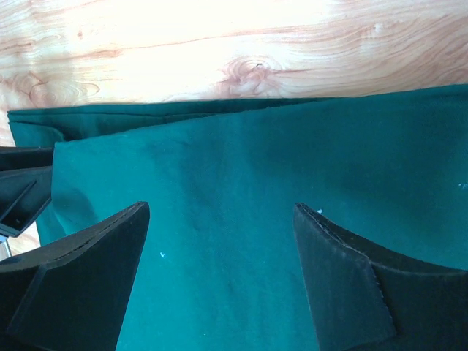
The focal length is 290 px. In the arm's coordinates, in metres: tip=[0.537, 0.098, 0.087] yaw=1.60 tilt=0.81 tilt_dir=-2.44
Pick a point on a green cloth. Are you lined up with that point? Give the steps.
Green cloth: at (221, 170)
Where the gripper would land, going straight down: (266, 184)
Offset right in the image ~ -0.034 m
Offset up in the image ~ 0.007 m
Image right, in the arm's axes = (cos(yaw), sin(yaw)) = (cos(1.60), sin(1.60)) = (-0.029, 1.000)
Image up, in the arm's axes = (-sin(yaw), cos(yaw)) = (-1.000, -0.029)
Move = offset right * image right + offset up * image up = -0.034 * (-0.029, 1.000) + 0.007 * (-1.000, -0.029) = (-0.006, -0.034) m
Goal = tip + move = (0.537, 0.098) + (-0.006, -0.034) = (0.531, 0.064) m
Length of the move = sqrt((-0.006)**2 + (-0.034)**2) = 0.035 m
Lined up (within 0.02 m)? 0.035 >= 0.02, so no
